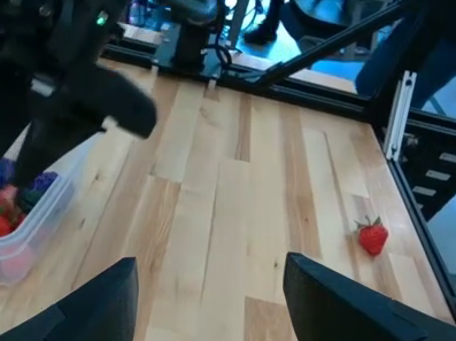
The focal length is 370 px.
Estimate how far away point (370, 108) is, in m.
0.689
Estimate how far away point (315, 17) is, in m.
2.201
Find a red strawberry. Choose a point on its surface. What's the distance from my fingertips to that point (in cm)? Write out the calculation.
Where the fingertips would meet: pixel (209, 271), depth: about 11.0 cm
Red strawberry: pixel (371, 231), depth: about 44.0 cm
Ahead = object depth - fingertip depth = 44.0 - 11.0 = 33.0 cm
Right of the fingertips: about 22.4 cm
Down from the fingertips: about 1.0 cm
Total distance = sqrt(ahead^2 + right^2 + down^2) = sqrt(33.0^2 + 22.4^2 + 1.0^2) = 39.9 cm
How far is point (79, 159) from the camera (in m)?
0.351
